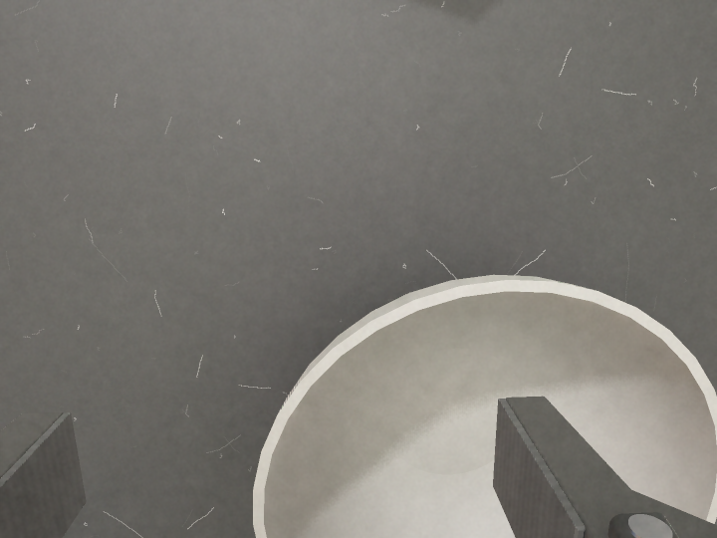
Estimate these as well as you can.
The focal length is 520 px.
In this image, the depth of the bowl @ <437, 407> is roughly 194 mm.
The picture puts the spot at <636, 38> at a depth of 165 mm.
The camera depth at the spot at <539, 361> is 189 mm.
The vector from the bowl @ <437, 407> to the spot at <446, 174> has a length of 85 mm.
